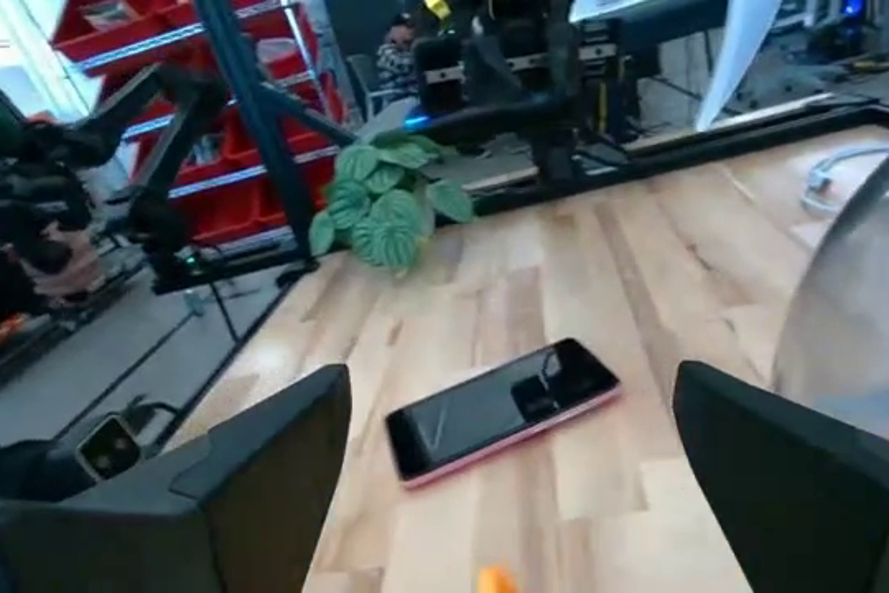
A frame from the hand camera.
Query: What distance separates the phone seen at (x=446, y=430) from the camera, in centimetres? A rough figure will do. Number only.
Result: 36
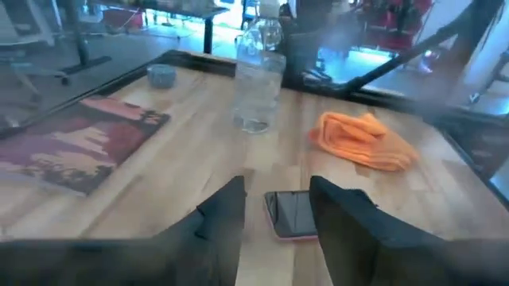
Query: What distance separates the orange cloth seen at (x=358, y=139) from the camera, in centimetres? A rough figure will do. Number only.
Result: 47
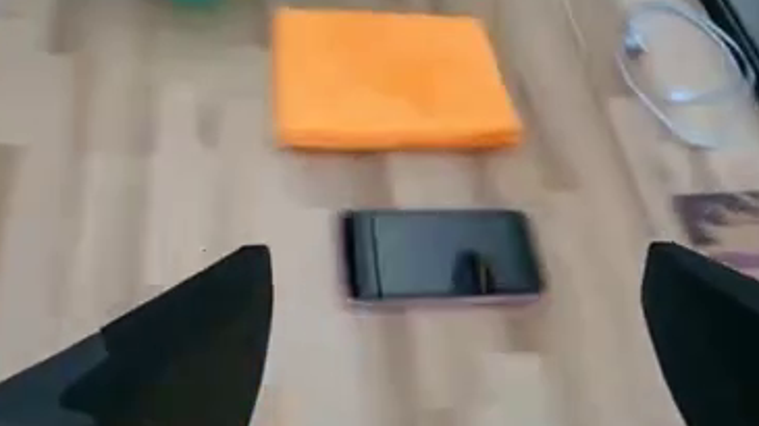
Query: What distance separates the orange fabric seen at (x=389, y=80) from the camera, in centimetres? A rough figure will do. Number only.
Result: 57
